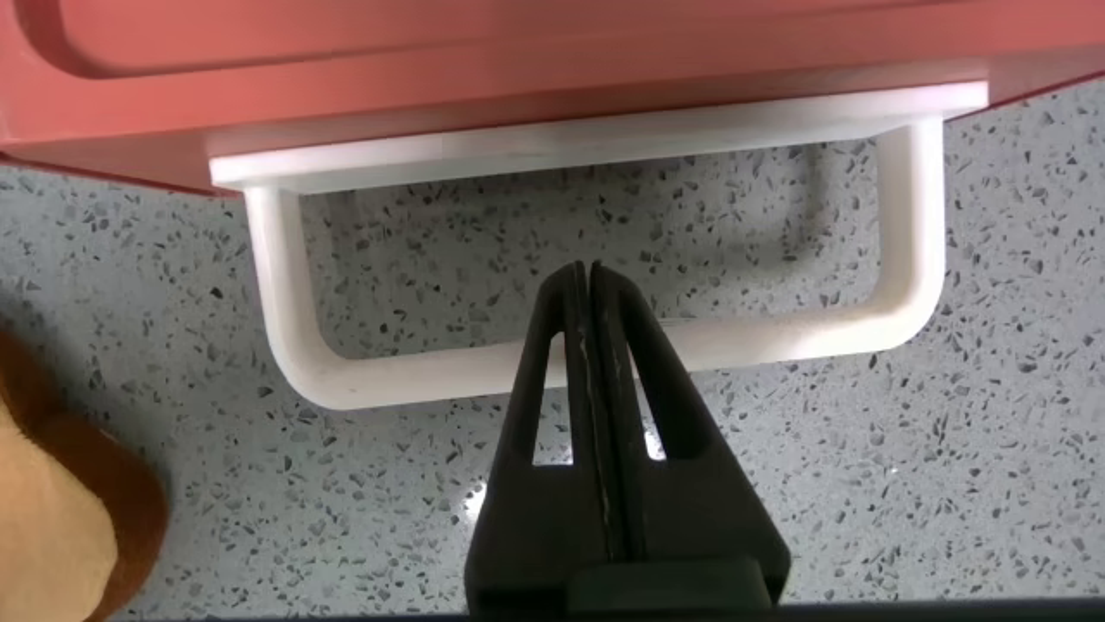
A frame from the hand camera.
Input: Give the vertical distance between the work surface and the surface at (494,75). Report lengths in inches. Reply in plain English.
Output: Its height is 3.1 inches.
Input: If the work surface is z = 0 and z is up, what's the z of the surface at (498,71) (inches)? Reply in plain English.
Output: It's 3.1 inches up.
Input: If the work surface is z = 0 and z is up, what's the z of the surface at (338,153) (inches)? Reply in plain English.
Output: It's 2.3 inches up.
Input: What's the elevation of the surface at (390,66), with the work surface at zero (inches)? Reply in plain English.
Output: It's 3.1 inches up.
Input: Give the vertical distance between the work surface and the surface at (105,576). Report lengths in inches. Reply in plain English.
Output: Its height is 0.9 inches.
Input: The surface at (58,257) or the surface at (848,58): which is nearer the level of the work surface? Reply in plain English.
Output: The surface at (58,257) is lower.
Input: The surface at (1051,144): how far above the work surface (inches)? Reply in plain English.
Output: It's 0.0 inches up.
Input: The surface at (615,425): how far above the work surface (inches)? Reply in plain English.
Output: It's 3.1 inches up.
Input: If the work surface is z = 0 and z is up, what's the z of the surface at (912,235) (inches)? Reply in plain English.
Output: Its height is 1.7 inches.
